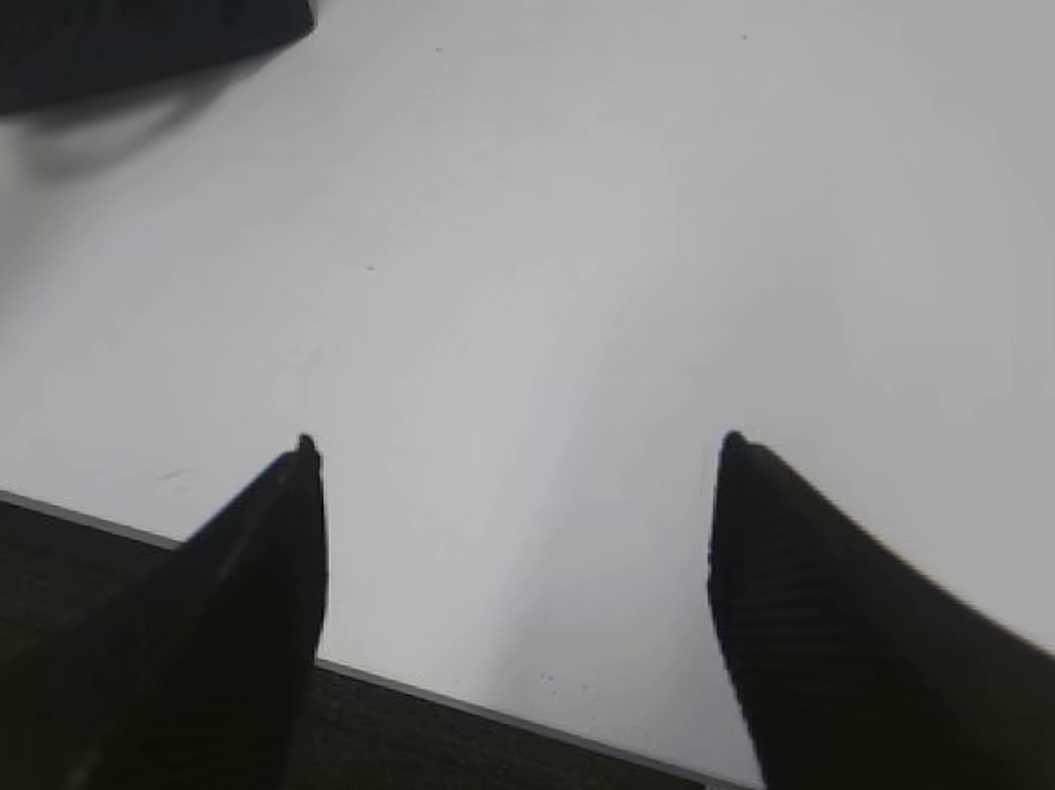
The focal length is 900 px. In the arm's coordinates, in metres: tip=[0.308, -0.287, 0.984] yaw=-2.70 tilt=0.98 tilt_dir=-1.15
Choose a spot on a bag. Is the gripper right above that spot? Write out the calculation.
Bag: pixel (65, 4)
Where the gripper would land: (492, 735)
Gap right in the picture ≈ -0.166 m
Gap up in the picture ≈ 0.249 m
Picture right, in the arm's axes = (cos(yaw), sin(yaw)) = (cos(-2.70), sin(-2.70)) = (-0.904, -0.427)
Picture up, in the arm's axes = (-sin(yaw), cos(yaw)) = (0.427, -0.904)
Move = gap right × picture right + gap up × picture up = -0.166 × (-0.904, -0.427) + 0.249 × (0.427, -0.904) = (0.256, -0.154) m
New position = tip + move = (0.308, -0.287) + (0.256, -0.154) = (0.564, -0.441) m
Length of the move = √(0.256² + (-0.154)²) = 0.299 m
Lined up (within 0.02 m)? 0.299 ≥ 0.02, so no
